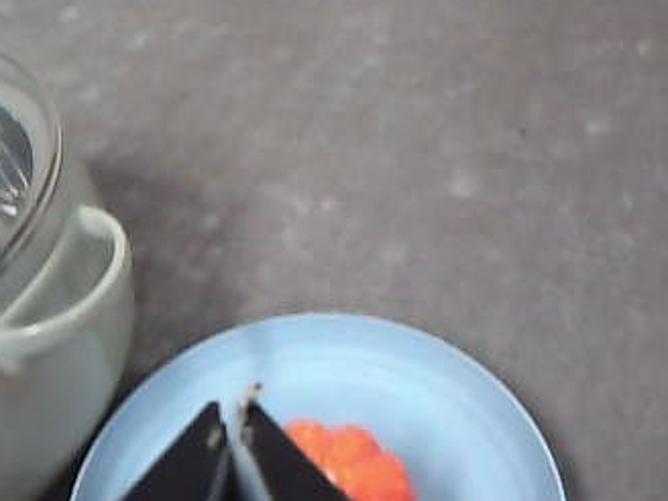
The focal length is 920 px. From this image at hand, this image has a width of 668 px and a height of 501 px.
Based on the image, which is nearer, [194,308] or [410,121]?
[194,308]

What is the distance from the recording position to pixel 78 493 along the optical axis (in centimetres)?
38.5

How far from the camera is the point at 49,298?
34.4 cm

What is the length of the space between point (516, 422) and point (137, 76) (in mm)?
375

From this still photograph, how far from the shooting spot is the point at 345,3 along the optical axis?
66.7 cm

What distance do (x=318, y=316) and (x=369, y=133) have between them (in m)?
0.17

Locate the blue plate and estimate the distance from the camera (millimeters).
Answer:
(483, 465), 397 millimeters

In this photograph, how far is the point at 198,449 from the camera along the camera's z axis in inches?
4.36

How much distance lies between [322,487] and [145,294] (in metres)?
0.40

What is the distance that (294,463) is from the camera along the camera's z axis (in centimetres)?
10.8

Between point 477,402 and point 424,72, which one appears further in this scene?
point 424,72

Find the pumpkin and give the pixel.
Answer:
(347, 473)

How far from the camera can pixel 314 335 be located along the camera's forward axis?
43.6cm

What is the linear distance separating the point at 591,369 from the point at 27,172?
272 mm

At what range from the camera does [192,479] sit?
0.336 feet

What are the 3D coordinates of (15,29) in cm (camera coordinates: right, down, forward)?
(-24.8, -17.3, 69.5)

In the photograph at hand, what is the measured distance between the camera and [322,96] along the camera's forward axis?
59.2 cm

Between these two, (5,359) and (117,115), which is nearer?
(5,359)

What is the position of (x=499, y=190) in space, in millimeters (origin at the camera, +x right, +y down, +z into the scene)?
(90, -33, 517)
